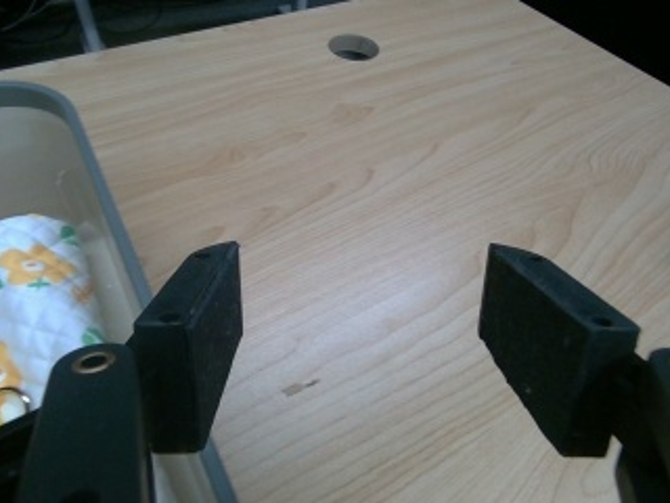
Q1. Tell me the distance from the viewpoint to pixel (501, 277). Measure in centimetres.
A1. 10 cm

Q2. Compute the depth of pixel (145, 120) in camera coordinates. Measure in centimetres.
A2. 34 cm

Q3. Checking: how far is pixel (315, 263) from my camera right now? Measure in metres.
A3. 0.27 m

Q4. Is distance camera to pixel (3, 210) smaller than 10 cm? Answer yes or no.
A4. no

